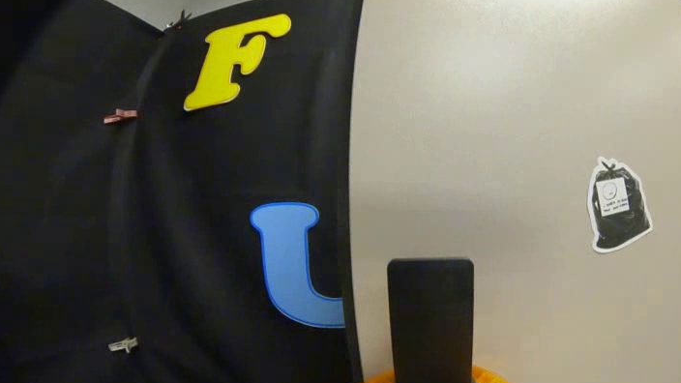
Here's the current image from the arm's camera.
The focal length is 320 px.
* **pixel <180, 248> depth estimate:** 27 in
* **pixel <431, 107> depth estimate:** 5 in
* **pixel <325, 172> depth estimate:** 26 in
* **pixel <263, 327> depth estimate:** 24 in
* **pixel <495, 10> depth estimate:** 5 in
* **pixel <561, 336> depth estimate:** 4 in
